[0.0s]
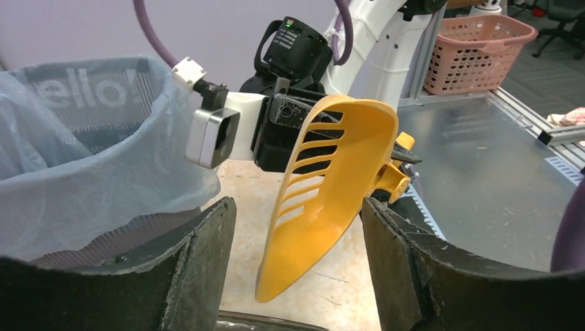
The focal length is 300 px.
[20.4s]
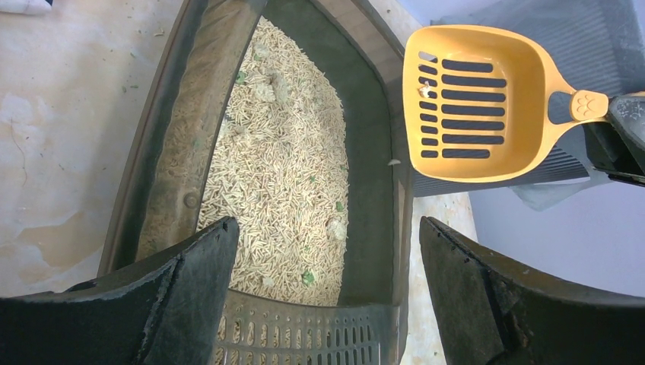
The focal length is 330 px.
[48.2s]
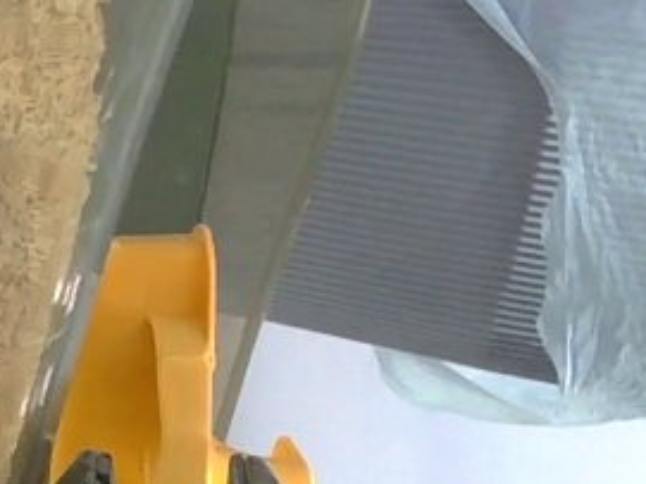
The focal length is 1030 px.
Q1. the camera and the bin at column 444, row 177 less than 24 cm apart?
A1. nope

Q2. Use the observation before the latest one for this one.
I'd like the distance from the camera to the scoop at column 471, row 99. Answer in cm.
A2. 23.7

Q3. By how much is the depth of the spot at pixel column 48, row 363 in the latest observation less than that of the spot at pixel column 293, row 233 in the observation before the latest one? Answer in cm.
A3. 17.6

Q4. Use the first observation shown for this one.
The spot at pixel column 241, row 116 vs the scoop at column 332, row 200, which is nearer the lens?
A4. scoop at column 332, row 200

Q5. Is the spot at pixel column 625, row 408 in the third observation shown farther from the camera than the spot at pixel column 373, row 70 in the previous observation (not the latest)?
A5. yep

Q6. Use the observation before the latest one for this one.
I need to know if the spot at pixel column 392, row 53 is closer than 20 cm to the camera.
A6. nope

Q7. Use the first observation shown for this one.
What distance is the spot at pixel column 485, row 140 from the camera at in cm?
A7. 74.3

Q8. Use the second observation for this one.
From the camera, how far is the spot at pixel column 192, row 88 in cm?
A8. 18.4

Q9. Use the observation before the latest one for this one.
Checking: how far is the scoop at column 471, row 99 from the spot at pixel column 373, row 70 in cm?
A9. 17.3

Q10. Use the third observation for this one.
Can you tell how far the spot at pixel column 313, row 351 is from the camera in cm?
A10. 93.2

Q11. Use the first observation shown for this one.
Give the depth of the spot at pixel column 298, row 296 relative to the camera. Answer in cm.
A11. 46.8

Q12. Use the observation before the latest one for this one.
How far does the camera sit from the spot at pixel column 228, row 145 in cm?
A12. 27.1

